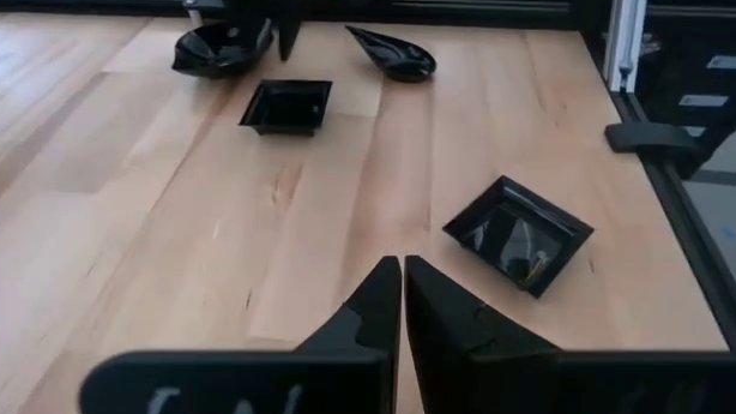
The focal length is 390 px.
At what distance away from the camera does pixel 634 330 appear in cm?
19.7

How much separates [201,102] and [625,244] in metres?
0.336

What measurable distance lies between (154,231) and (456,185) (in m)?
0.200

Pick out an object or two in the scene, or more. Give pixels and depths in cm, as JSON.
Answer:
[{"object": "square plate", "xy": [518, 233], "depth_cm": 22.2}, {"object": "teardrop plate", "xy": [391, 52], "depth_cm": 35.5}]

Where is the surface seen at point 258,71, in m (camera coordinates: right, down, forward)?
(-0.104, -0.128, 0.367)

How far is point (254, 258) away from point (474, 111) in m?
0.209

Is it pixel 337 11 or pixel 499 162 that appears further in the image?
pixel 337 11

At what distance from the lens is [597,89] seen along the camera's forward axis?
1.104 ft

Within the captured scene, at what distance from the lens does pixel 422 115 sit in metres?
0.316

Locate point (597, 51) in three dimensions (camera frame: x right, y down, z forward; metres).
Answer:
(0.224, -0.152, 0.376)

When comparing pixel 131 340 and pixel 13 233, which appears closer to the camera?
pixel 131 340

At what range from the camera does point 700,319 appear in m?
0.200

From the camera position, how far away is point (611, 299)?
208 mm

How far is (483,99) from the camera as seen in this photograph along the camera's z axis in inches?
13.02

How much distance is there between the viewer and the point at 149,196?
0.266m

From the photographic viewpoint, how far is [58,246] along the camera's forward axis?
24.0 cm

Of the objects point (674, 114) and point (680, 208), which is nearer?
point (680, 208)

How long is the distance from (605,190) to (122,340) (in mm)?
305
